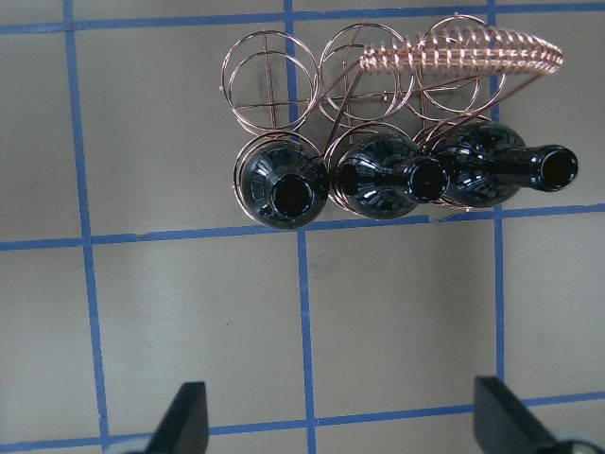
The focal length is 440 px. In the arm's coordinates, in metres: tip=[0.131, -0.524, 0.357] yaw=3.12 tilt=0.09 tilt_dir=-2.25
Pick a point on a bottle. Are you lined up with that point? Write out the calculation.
Bottle: pixel (488, 161)
Going straight down, the gripper lands at: (299, 270)
Error right in the image ≈ 0.136 m
Error up in the image ≈ 0.102 m
Image right, in the arm's axes = (cos(yaw), sin(yaw)) = (cos(3.12), sin(3.12)) = (-1.000, 0.022)
Image up, in the arm's axes = (-sin(yaw), cos(yaw)) = (-0.022, -1.000)
Move = error right · image right + error up · image up = 0.136 · (-1.000, 0.022) + 0.102 · (-0.022, -1.000) = (-0.138, -0.099) m
Target = tip + move = (0.131, -0.524) + (-0.138, -0.099) = (-0.007, -0.623) m
Length of the move = √((-0.138)² + (-0.099)²) = 0.170 m
Lined up (within 0.02 m)? 0.170 ≥ 0.02, so no
